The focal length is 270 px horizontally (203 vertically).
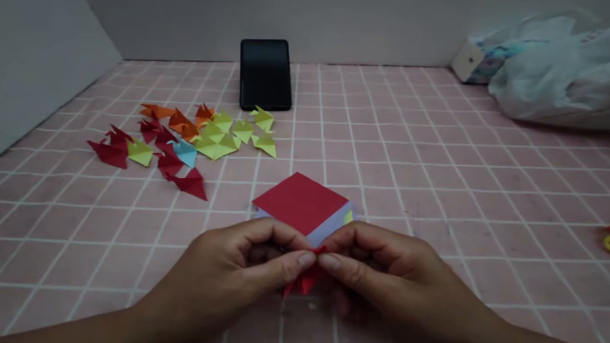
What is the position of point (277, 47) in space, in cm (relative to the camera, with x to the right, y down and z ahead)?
(-4.5, -26.1, 43.5)

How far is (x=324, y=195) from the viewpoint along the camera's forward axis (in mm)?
282

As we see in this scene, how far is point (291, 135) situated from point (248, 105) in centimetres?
9.8

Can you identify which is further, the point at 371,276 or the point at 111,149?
the point at 111,149

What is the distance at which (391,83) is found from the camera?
1.597 feet

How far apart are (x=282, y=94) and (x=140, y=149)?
224 millimetres

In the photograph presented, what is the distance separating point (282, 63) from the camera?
43.1 centimetres

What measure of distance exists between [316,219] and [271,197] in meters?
0.054

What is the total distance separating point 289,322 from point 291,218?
4.24 inches

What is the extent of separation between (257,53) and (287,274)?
427 millimetres

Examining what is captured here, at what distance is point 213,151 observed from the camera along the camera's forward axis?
0.331 meters

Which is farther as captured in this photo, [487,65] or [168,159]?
[487,65]

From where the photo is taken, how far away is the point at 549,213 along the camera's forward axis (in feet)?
0.984

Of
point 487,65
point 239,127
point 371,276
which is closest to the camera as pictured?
point 371,276

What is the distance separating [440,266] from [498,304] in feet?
0.367

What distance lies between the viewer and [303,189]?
0.936 ft

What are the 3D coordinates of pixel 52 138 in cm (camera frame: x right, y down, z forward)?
(-33.4, -5.8, 33.9)

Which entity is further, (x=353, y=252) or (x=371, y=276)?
(x=353, y=252)

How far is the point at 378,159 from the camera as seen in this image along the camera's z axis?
34.2cm

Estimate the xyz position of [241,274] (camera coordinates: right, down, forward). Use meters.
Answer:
(-0.039, 0.083, 0.162)

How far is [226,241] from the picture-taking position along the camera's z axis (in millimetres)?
167

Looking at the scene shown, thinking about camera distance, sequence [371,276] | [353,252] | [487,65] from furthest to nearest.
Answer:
[487,65] > [353,252] > [371,276]

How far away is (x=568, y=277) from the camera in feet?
0.809
